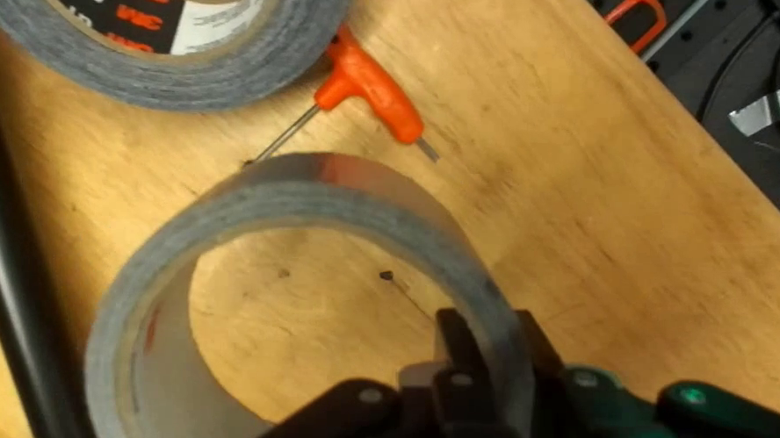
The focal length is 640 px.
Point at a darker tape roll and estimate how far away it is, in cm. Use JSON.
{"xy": [157, 80], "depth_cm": 24.0}
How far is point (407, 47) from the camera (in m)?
0.275
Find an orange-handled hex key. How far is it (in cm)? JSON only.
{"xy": [373, 93], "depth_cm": 26.9}
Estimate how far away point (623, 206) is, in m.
0.284
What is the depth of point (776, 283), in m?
0.287
